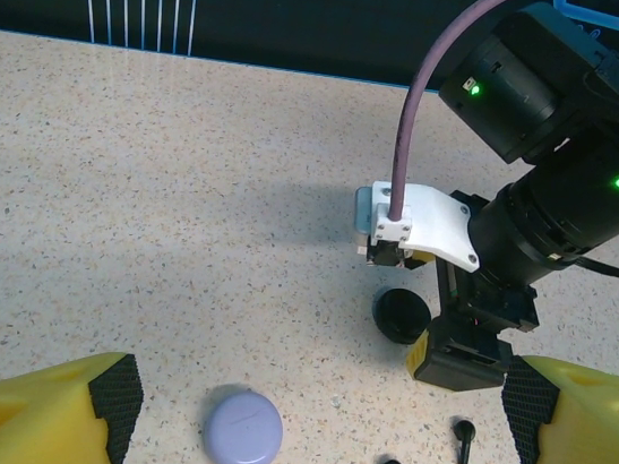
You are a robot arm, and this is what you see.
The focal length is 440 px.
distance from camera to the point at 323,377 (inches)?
The point at 323,377 sits about 13.2 inches away.
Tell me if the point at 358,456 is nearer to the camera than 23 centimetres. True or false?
false
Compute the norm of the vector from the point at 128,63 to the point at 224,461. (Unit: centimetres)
42.4 centimetres
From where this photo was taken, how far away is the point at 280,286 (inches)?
It's 14.7 inches away.
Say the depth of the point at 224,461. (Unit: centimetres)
It's 26.9 centimetres away.
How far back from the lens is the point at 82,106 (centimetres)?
Estimated at 43.1 centimetres.
